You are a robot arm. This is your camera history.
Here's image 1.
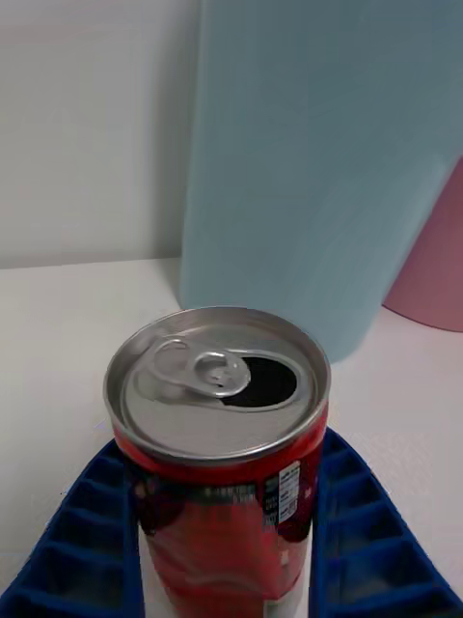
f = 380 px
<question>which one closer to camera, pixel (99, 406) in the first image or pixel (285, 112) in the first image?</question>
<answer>pixel (285, 112) in the first image</answer>
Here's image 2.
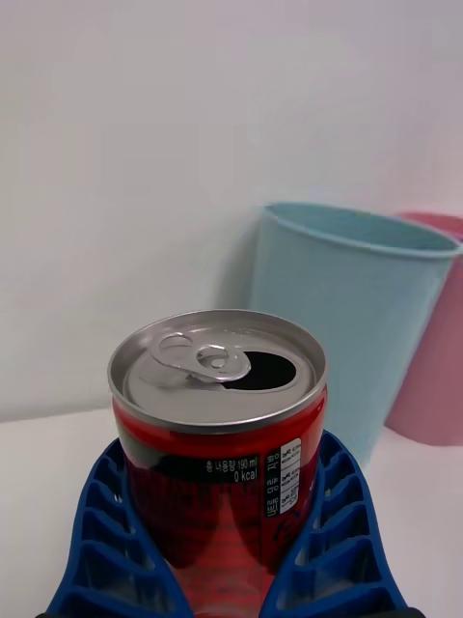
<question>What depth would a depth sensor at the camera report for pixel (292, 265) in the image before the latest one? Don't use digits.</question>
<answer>twenty-one centimetres</answer>
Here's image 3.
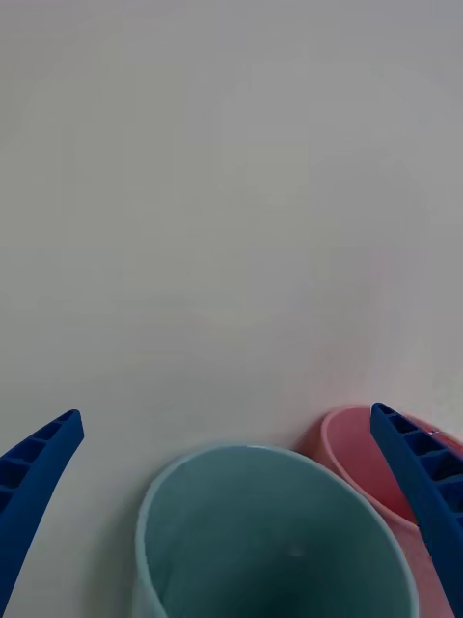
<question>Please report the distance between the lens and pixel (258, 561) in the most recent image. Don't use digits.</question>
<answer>thirty-one centimetres</answer>
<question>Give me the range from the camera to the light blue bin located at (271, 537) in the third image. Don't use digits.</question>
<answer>thirty-one centimetres</answer>
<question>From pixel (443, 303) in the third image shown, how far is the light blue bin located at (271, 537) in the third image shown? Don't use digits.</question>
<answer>thirty-one centimetres</answer>
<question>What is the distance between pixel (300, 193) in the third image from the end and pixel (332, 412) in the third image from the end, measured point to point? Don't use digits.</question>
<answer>thirteen centimetres</answer>
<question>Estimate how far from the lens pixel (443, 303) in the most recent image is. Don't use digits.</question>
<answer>forty-two centimetres</answer>
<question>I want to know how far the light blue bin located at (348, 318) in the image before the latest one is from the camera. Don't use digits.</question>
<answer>twenty-eight centimetres</answer>
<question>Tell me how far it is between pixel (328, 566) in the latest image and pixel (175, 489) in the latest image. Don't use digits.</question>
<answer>thirteen centimetres</answer>
